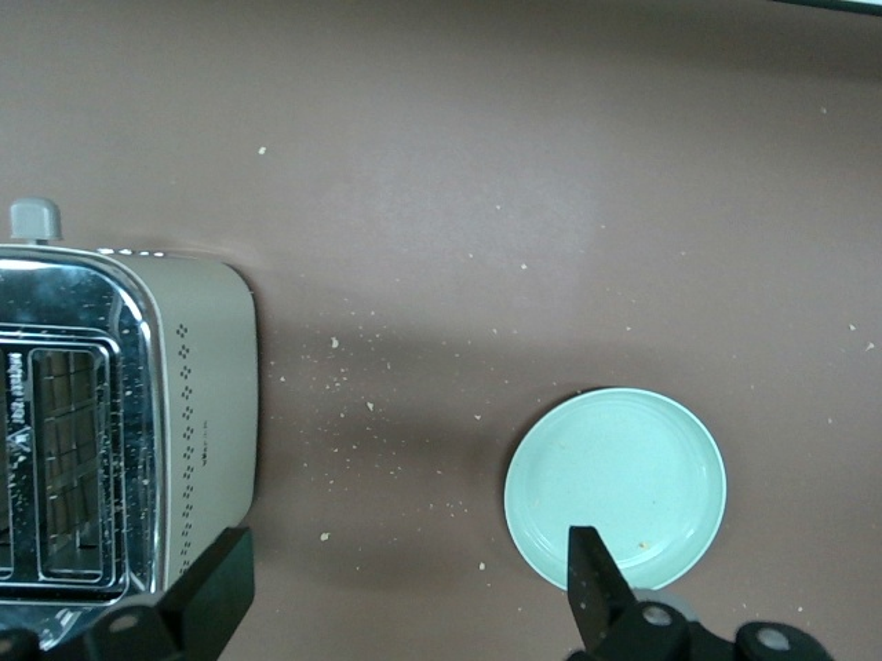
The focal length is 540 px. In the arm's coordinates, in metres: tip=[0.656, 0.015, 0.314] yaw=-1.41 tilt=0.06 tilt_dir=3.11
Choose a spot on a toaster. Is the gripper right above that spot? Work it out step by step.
Toaster: at (130, 347)
Going straight down, the gripper lands at: (438, 351)
Gap right in the picture ≈ -0.166 m
Gap up in the picture ≈ 0.039 m
Picture right, in the arm's axes = (cos(yaw), sin(yaw)) = (cos(-1.41), sin(-1.41)) = (0.160, -0.987)
Picture up, in the arm's axes = (-sin(yaw), cos(yaw)) = (0.987, 0.160)
Move = gap right * picture right + gap up * picture up = -0.166 * (0.160, -0.987) + 0.039 * (0.987, 0.160) = (0.012, 0.170) m
New position = tip + move = (0.656, 0.015) + (0.012, 0.170) = (0.668, 0.185) m
Distance to move = sqrt(0.012^2 + 0.170^2) = 0.170 m
Lined up (within 0.02 m)? 0.170 >= 0.02, so no
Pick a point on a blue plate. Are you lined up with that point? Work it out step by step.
Blue plate: at (620, 462)
Going straight down, the gripper lands at: (438, 351)
Gap right in the picture ≈ 0.165 m
Gap up in the picture ≈ -0.107 m
Picture right, in the arm's axes = (cos(yaw), sin(yaw)) = (cos(-1.41), sin(-1.41)) = (0.160, -0.987)
Picture up, in the arm's axes = (-sin(yaw), cos(yaw)) = (0.987, 0.160)
Move = gap right * picture right + gap up * picture up = 0.165 * (0.160, -0.987) + (-0.107) * (0.987, 0.160) = (-0.079, -0.180) m
New position = tip + move = (0.656, 0.015) + (-0.079, -0.180) = (0.577, -0.165) m
Distance to move = sqrt((-0.079)^2 + (-0.180)^2) = 0.197 m
Lined up (within 0.02 m)? 0.197 >= 0.02, so no
